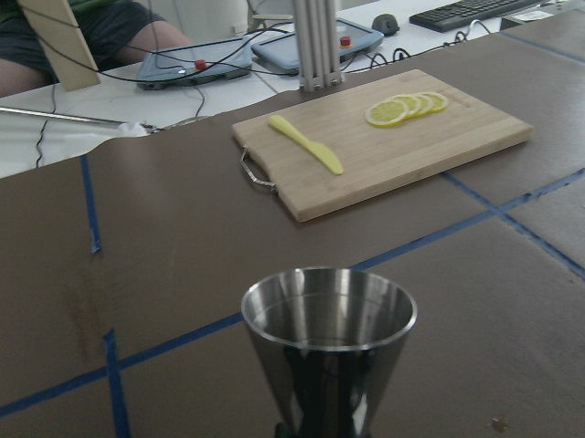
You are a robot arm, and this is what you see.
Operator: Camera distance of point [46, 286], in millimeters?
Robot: Approx. 435 millimeters
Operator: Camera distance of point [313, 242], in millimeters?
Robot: Approx. 442 millimeters
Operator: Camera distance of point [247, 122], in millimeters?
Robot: Approx. 621 millimeters
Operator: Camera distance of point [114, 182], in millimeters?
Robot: Approx. 567 millimeters
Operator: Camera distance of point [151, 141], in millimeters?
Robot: Approx. 644 millimeters
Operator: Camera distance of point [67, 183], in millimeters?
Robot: Approx. 577 millimeters
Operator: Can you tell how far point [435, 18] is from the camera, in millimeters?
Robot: Approx. 1203 millimeters
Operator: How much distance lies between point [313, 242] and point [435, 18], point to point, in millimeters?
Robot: Approx. 1041 millimeters
